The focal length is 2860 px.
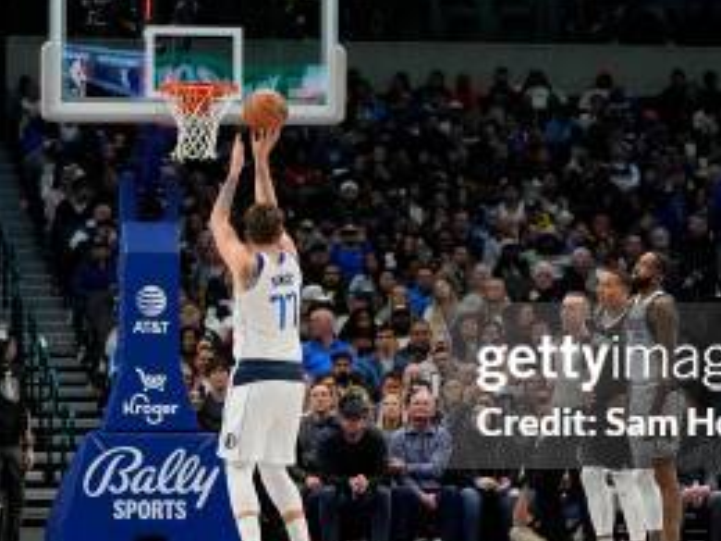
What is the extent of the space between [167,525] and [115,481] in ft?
1.57

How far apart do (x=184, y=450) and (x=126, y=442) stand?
41cm

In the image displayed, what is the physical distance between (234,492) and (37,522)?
772cm

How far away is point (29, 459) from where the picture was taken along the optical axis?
75.7 feet

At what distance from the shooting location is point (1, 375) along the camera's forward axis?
69.7 ft

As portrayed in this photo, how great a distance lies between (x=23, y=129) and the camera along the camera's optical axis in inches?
1333

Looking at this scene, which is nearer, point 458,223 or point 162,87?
point 162,87

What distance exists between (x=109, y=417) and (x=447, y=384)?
11.8ft

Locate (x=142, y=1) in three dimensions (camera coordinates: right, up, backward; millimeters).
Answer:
(-1735, 2144, -22730)

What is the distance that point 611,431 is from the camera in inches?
721

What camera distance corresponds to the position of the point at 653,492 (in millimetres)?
18830

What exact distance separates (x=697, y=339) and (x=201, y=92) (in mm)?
5603

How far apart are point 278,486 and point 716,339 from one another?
9289 millimetres

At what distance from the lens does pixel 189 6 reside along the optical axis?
1055 inches

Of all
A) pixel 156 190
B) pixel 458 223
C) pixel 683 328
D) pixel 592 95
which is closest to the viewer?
pixel 156 190

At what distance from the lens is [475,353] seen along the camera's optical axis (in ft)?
77.6

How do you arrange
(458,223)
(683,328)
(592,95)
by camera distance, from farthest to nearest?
(592,95) → (458,223) → (683,328)

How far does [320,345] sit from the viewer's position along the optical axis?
23992 mm

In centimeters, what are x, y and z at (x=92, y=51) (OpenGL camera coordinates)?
(-200, 164, -2134)

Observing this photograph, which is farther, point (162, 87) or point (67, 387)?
point (67, 387)

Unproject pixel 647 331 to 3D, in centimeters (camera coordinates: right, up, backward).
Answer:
(182, -39, -1817)

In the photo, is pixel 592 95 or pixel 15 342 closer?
pixel 15 342

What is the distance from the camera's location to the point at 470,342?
78.1 feet
